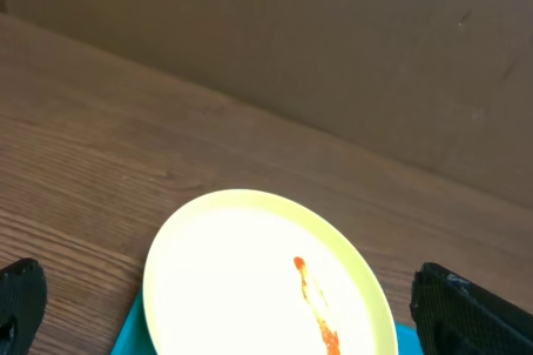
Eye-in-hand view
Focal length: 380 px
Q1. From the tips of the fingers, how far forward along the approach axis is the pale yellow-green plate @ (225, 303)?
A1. about 127 mm

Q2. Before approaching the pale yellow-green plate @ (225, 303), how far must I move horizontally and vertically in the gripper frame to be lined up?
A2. left 2 mm, then down 153 mm

